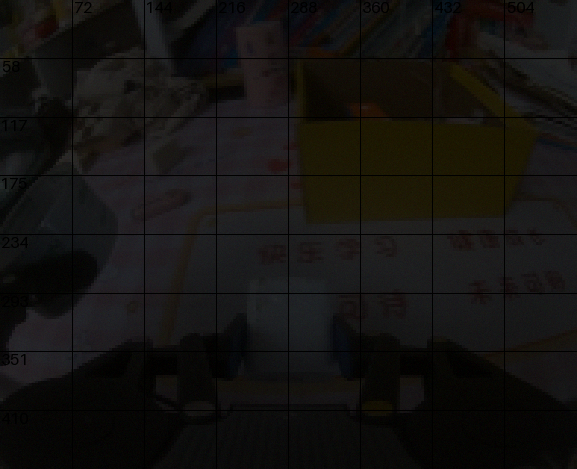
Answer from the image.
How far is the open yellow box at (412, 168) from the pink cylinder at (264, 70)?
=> Around 35.8 cm
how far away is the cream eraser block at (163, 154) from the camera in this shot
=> Around 42.2 cm
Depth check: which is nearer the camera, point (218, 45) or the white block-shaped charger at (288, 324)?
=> The white block-shaped charger at (288, 324)
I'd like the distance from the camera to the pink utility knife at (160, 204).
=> Around 36.3 cm
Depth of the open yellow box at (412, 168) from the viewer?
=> Around 26.2 cm
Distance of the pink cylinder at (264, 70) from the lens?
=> Around 48.5 cm
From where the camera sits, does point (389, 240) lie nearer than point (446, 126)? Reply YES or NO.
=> NO
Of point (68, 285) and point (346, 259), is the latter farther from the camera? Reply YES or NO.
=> YES
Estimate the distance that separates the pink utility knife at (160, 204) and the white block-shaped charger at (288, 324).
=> Around 29.5 cm
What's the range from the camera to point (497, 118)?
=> Around 27.9 cm
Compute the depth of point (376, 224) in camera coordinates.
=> Around 31.4 cm
